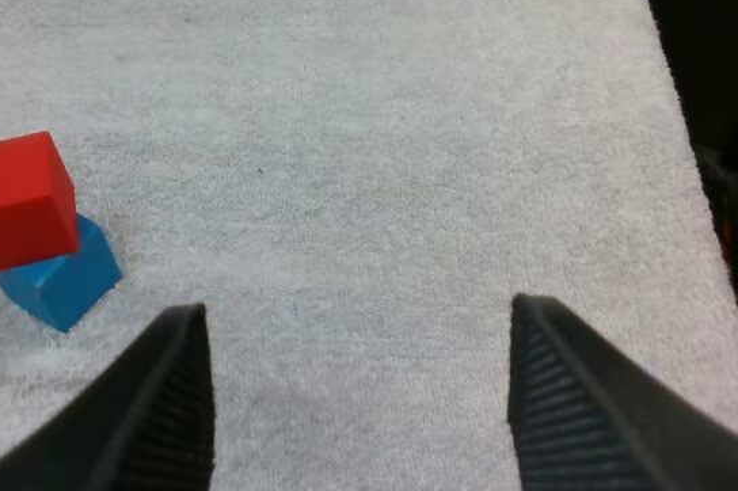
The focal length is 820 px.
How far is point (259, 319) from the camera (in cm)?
37.2
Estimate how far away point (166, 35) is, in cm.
52.7
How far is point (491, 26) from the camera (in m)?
0.514
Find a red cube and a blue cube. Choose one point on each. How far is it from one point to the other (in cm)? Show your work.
Red cube: pixel (15, 191), depth ~ 32.3 cm
Blue cube: pixel (57, 288), depth ~ 35.1 cm
Gap across the image ~ 4.2 cm
Depth gap = 35.1 - 32.3 = 2.8 cm
Total distance = sqrt(gap across the image**2 + depth gap**2) = sqrt(4.2**2 + 2.8**2) = 5.0 cm
